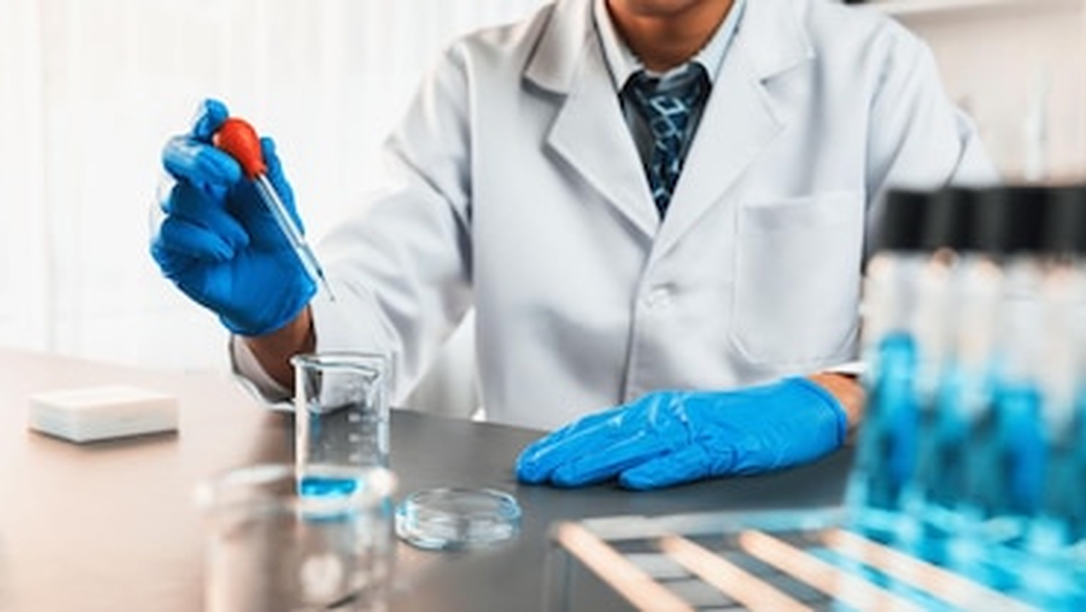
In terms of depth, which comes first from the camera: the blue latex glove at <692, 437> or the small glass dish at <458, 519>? Depth-wise, of the blue latex glove at <692, 437> and the small glass dish at <458, 519>, the nearer is the small glass dish.
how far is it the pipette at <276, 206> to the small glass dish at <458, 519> The pipette at <276, 206> and the small glass dish at <458, 519> sit about 45.9 centimeters from each other.
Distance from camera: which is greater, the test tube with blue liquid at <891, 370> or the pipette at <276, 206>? Of the test tube with blue liquid at <891, 370> and the pipette at <276, 206>, the more remote from the camera is the pipette.
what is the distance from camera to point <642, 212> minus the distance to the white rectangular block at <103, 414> From the viewpoint, point <642, 212> is farther than the white rectangular block at <103, 414> by approximately 57.4 centimeters.
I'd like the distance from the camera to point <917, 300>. From where the picture was taken, point <917, 300> is about 67.7 centimeters away.
